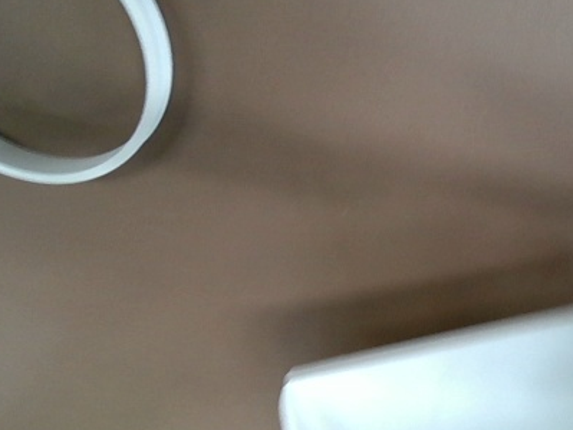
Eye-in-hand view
**Question:** Tell me if point x=7, y=393 is nearer to the camera than 910 mm.
**Answer:** yes

**Question:** What's the range from the camera to point x=425, y=219 in mm?
**Answer:** roughly 397 mm

**Question:** How far back from the lens is point x=263, y=259 in mm?
**Answer:** roughly 427 mm

**Question:** Camera-to-point x=233, y=143 range in mm?
**Answer:** roughly 384 mm

**Question:** Please identify which of point x=353, y=22 and point x=355, y=416 is nearest the camera.
**Answer:** point x=353, y=22

